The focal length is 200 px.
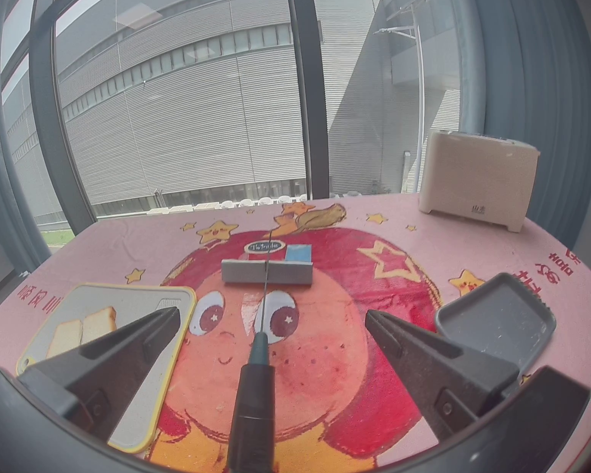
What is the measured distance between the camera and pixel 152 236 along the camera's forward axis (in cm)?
36.0

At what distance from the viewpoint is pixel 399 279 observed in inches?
9.28

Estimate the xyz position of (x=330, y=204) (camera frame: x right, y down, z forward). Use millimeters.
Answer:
(77, -69, 426)

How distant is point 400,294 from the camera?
0.22 metres

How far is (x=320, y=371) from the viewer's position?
0.512 ft

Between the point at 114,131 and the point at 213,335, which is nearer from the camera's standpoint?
the point at 213,335

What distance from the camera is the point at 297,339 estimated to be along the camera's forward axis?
18.5cm

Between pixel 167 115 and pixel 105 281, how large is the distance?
30.33 inches

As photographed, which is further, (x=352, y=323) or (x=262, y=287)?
(x=262, y=287)

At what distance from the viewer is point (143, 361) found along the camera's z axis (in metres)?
0.06

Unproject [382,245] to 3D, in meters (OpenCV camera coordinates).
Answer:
(0.133, 0.015, 0.297)

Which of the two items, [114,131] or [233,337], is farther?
[114,131]

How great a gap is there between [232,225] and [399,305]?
1.022 ft

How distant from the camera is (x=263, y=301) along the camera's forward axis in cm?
22.4

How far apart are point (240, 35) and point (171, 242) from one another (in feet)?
2.61

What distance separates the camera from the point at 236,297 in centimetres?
23.0

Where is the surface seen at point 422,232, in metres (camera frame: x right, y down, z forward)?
(0.218, -0.003, 0.313)

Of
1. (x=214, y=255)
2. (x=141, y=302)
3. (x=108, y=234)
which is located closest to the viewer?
(x=141, y=302)

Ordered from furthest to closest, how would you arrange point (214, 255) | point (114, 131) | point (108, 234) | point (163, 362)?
1. point (114, 131)
2. point (108, 234)
3. point (214, 255)
4. point (163, 362)

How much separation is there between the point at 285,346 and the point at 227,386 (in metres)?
0.06

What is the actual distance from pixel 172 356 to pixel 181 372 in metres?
0.02

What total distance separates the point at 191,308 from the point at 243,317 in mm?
63

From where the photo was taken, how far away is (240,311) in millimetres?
213
